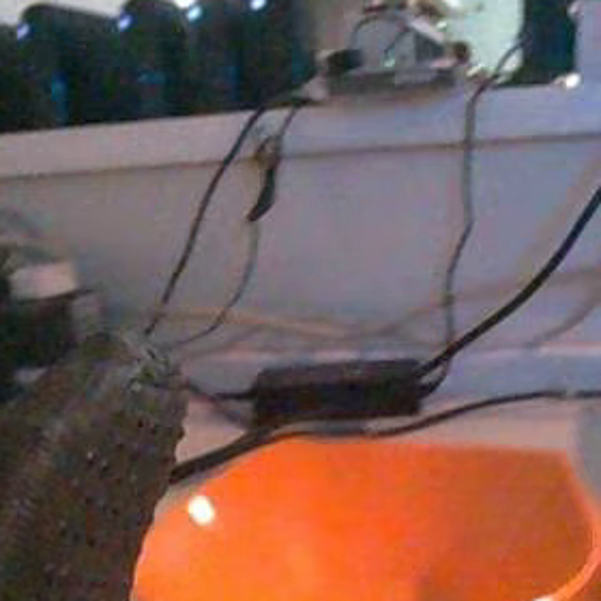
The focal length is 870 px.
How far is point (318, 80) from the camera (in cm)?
62.6
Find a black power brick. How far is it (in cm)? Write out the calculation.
Location: (348, 391)
Endpoints: (250, 398), (421, 384)
Size in the image = sqrt((421 - 250)**2 + (398 - 384)**2) = 172 px
True size ~ 13.4 cm
Distance = focal length * true size / size in the image = 870 * 13.4 / 172 = 67.8 cm
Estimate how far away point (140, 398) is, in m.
0.09
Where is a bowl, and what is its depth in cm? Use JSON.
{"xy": [357, 565], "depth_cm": 41.7}
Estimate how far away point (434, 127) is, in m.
0.64
